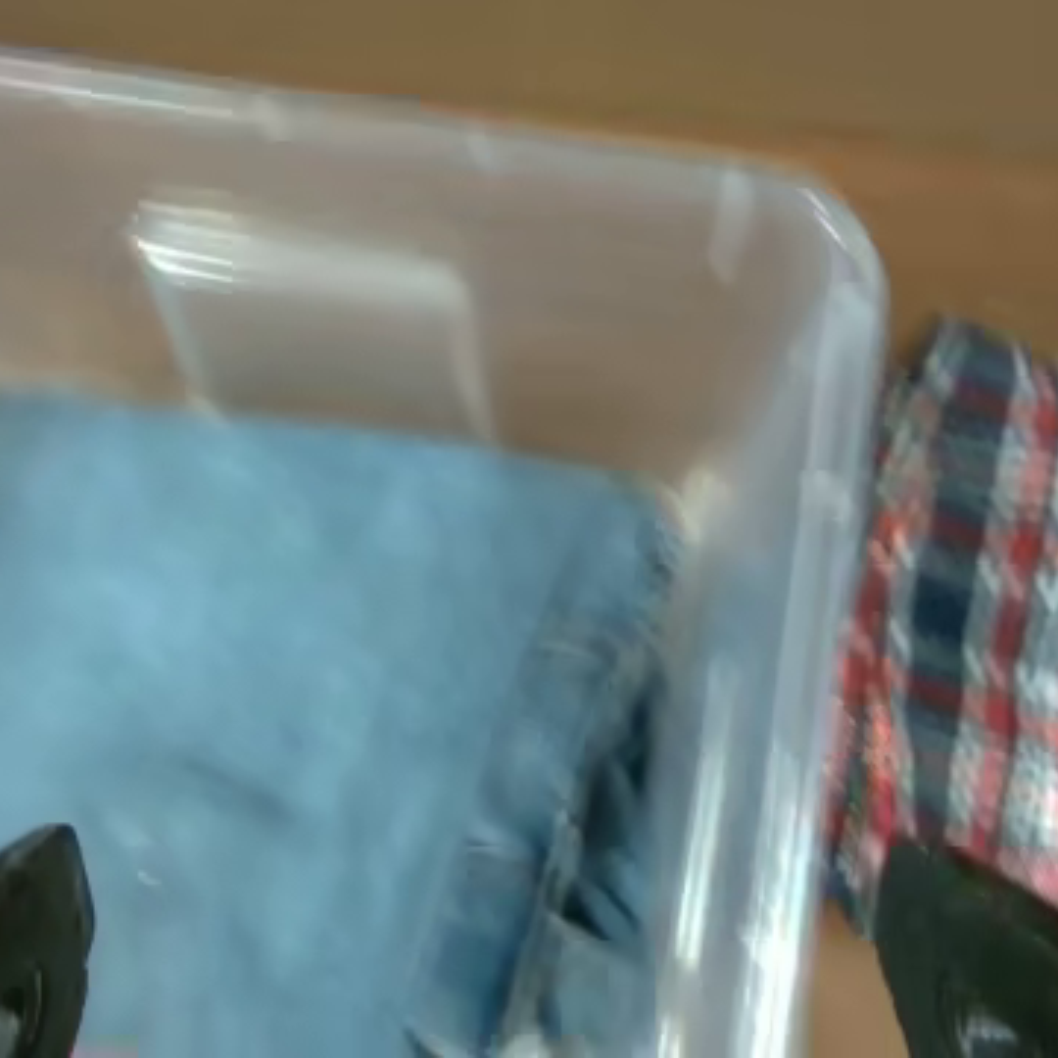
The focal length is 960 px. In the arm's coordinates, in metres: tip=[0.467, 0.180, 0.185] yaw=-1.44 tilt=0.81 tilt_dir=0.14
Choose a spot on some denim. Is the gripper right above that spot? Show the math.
Denim: pixel (257, 645)
Spot straight below the gripper: (514, 893)
Error right in the picture ≈ -0.068 m
Error up in the picture ≈ 0.060 m
Picture right, in the arm's axes = (cos(yaw), sin(yaw)) = (cos(-1.44), sin(-1.44)) = (0.130, -0.991)
Picture up, in the arm's axes = (-sin(yaw), cos(yaw)) = (0.991, 0.130)
Move = error right × picture right + error up × picture up = -0.068 × (0.130, -0.991) + 0.060 × (0.991, 0.130) = (0.051, 0.075) m
Goal = tip + move = (0.467, 0.180) + (0.051, 0.075) = (0.518, 0.255) m
Distance to move = √(0.051² + 0.075²) = 0.091 m
Lined up (within 0.02 m)? 0.091 ≥ 0.02, so no
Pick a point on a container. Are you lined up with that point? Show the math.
Container: pixel (139, 233)
Spot straight below the gripper: (514, 893)
Error right in the picture ≈ -0.101 m
Error up in the picture ≈ 0.165 m
Picture right, in the arm's axes = (cos(yaw), sin(yaw)) = (cos(-1.44), sin(-1.44)) = (0.130, -0.991)
Picture up, in the arm's axes = (-sin(yaw), cos(yaw)) = (0.991, 0.130)
Move = error right × picture right + error up × picture up = -0.101 × (0.130, -0.991) + 0.165 × (0.991, 0.130) = (0.150, 0.122) m
Goal = tip + move = (0.467, 0.180) + (0.150, 0.122) = (0.617, 0.302) m
Distance to move = √(0.150² + 0.122²) = 0.193 m
Lined up (within 0.02 m)? 0.193 ≥ 0.02, so no
